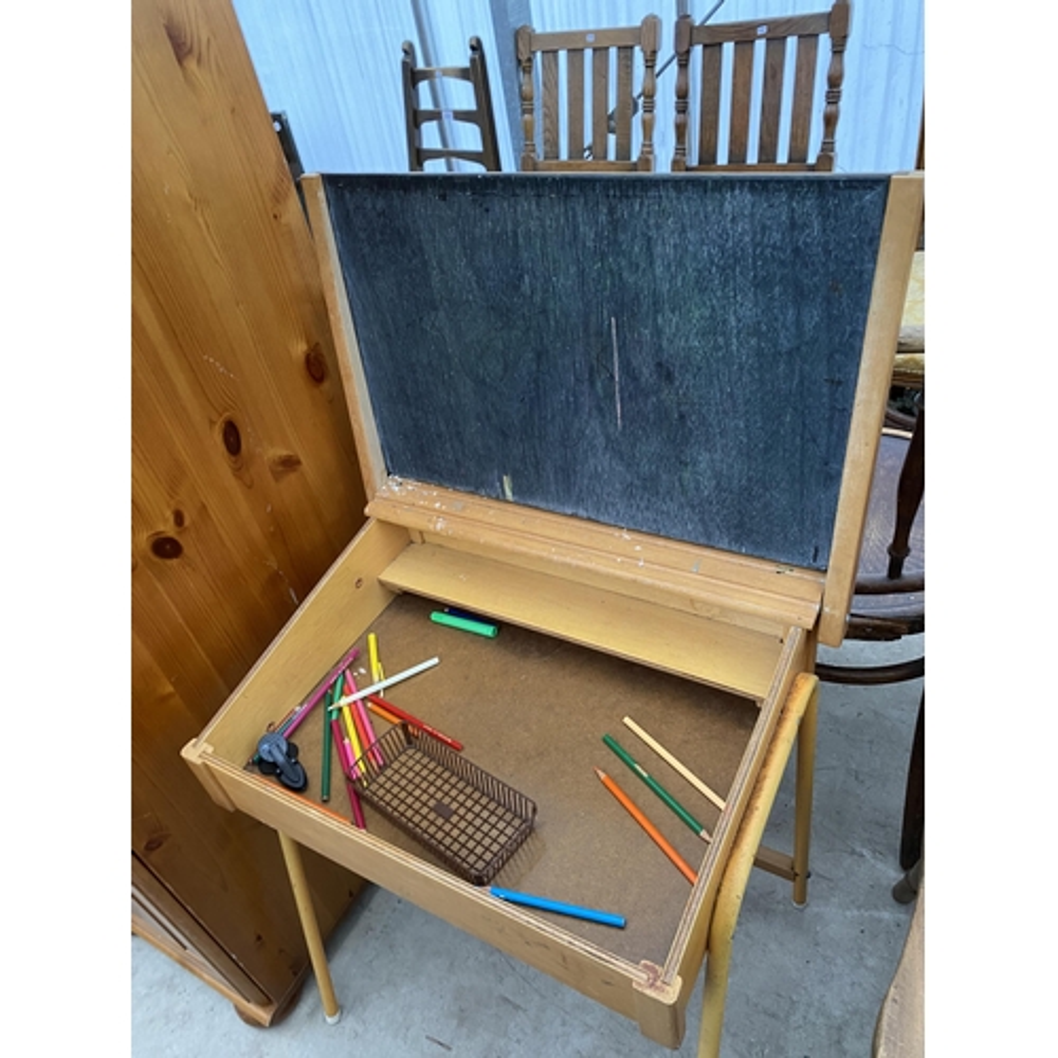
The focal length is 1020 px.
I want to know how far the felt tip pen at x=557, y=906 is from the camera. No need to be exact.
38 in
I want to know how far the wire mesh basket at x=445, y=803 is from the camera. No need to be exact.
42 in
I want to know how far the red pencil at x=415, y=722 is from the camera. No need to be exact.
45 in
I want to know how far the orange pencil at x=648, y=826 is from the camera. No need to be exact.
40 in
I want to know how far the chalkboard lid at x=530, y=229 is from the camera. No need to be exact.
39 in
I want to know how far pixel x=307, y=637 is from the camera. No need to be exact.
47 in
